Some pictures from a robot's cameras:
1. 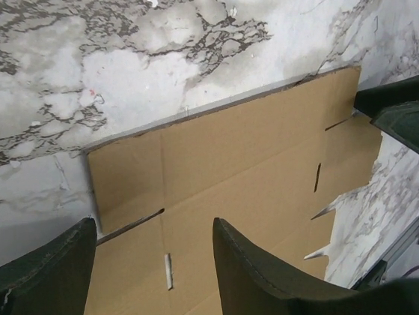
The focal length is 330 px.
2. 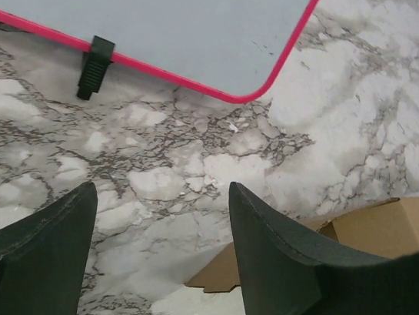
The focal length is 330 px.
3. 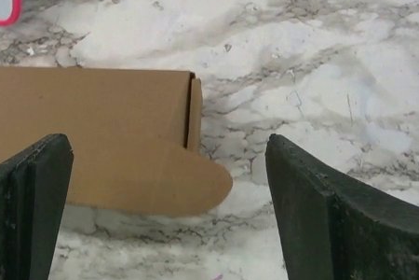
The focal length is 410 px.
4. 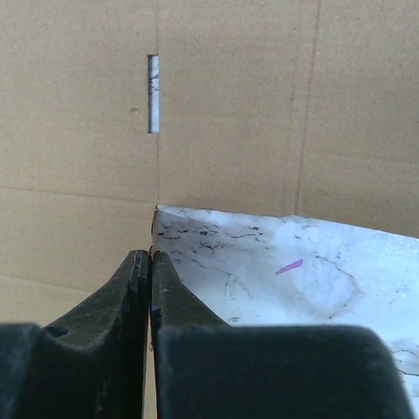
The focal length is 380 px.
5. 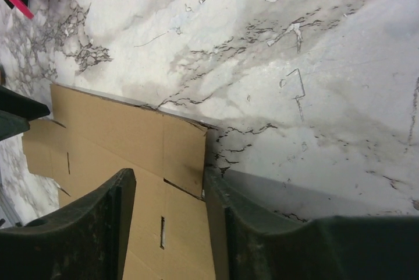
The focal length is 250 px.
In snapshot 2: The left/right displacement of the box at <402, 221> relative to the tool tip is 131 mm right.
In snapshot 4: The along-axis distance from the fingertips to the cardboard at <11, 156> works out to 54 mm.
